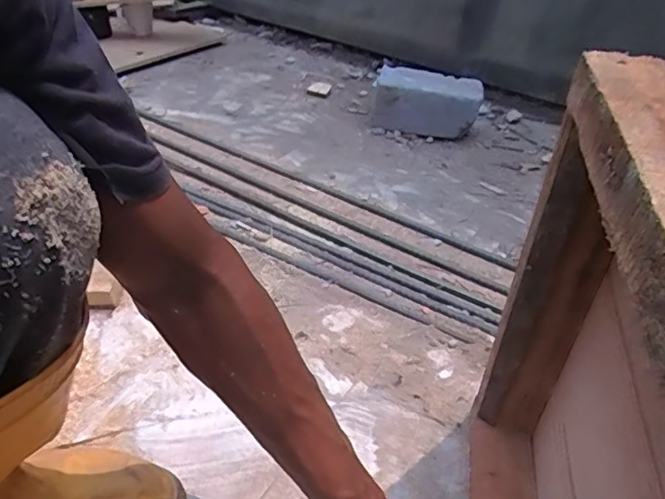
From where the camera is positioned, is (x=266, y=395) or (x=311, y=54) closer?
(x=266, y=395)

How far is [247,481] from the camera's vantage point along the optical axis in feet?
1.798

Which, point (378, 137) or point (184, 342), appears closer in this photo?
point (184, 342)

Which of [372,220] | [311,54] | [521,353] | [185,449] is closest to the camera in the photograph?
[521,353]

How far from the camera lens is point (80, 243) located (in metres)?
0.250

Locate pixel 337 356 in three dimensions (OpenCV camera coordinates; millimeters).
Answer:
(6, 134, 679)

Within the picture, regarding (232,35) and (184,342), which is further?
(232,35)

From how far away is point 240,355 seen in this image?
1.222ft

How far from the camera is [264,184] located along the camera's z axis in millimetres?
972

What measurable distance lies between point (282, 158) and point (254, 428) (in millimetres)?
728

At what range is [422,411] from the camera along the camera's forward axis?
618mm

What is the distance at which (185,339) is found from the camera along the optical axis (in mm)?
379

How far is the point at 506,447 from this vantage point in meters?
0.544

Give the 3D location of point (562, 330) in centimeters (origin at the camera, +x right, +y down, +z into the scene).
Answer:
(20.0, 7.1, 46.5)

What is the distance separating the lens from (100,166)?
0.869 ft

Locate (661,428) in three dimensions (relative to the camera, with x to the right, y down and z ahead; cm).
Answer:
(18.3, 10.0, 29.4)

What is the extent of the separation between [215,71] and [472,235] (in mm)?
879

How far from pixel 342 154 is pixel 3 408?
880 millimetres

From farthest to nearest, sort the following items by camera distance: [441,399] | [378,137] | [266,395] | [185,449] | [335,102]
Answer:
[335,102] → [378,137] → [441,399] → [185,449] → [266,395]

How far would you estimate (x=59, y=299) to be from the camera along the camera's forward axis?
9.78 inches

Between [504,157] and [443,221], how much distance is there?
309 millimetres

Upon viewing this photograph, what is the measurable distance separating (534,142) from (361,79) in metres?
0.493

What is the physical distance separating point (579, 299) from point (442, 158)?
713mm
